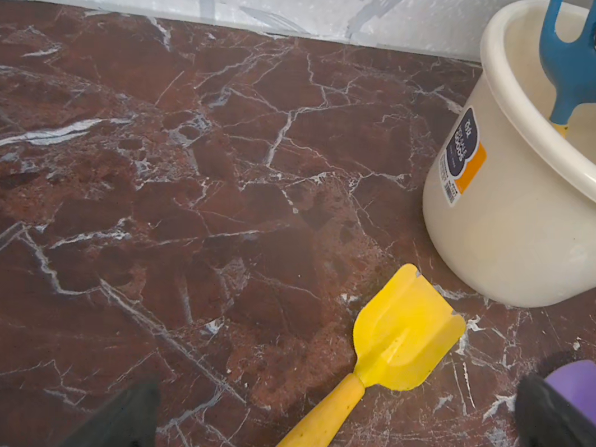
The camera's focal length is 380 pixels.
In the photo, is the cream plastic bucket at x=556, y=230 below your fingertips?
no
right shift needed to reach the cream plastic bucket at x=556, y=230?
yes
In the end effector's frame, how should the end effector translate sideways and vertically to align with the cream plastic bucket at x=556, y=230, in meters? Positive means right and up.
[0.146, -0.048]
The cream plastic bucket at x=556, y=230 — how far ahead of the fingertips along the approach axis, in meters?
0.145
